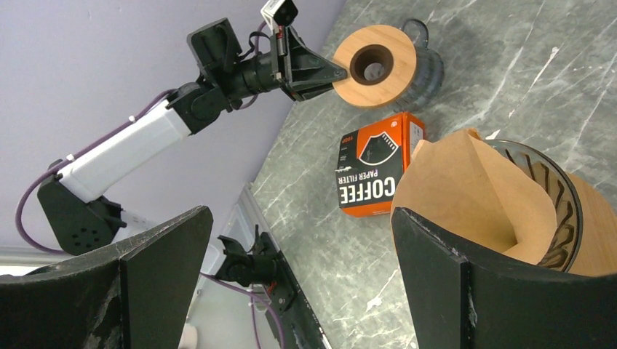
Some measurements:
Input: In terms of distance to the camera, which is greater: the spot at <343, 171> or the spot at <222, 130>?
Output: The spot at <222, 130>
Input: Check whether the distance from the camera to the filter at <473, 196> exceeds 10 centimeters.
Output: Yes
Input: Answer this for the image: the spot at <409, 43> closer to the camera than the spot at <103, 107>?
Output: Yes
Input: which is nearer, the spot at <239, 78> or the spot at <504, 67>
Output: The spot at <504, 67>
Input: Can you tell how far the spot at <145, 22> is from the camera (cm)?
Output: About 62 centimeters
